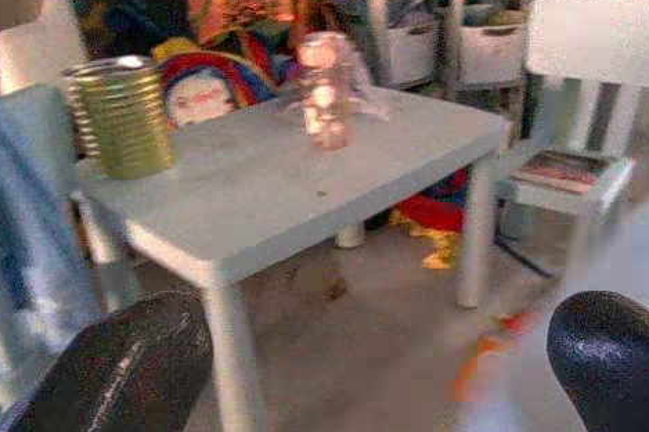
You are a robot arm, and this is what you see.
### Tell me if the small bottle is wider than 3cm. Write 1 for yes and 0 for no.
1

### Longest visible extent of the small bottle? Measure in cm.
18.5cm

